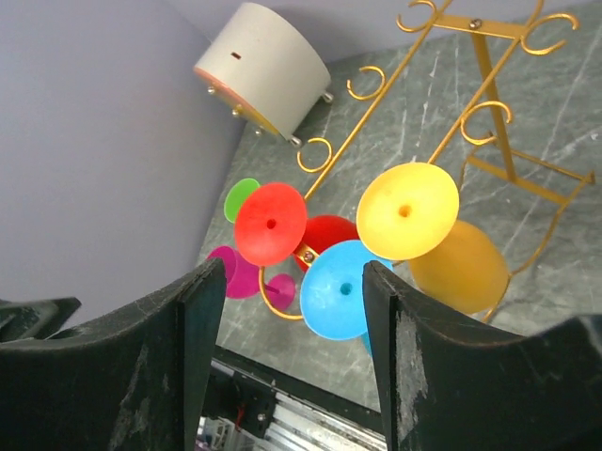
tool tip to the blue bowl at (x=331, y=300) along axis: 4.5 cm
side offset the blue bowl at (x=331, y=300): 2.0 cm right
